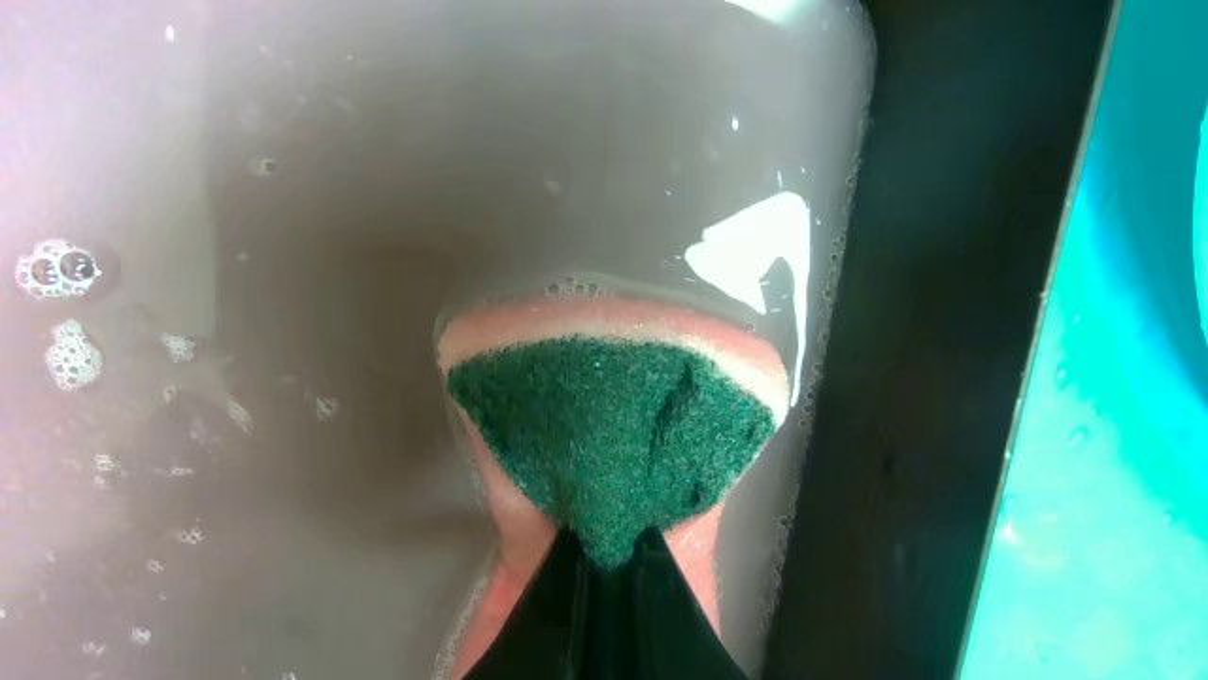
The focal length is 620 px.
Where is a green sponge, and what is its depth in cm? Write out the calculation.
Pixel: (627, 433)
Endpoints: (535, 343), (707, 509)
Apparent span = √((707 − 535)² + (509 − 343)²) = 239 px
Physical span ≈ 3.8 cm
Distance from the camera = focal length × physical span / apparent span = 620 × 3.8 / 239 = 9.9 cm
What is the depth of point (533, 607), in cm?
6.7
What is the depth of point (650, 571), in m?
0.076
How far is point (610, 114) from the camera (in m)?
0.102
